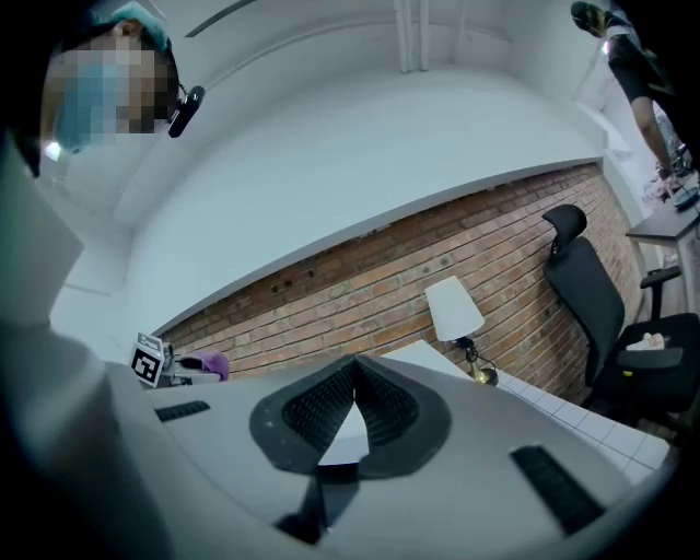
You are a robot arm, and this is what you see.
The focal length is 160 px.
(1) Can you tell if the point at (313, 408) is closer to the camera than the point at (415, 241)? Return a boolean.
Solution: True
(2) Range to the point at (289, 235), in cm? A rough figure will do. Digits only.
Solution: 61
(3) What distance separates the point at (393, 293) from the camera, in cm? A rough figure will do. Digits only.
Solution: 63
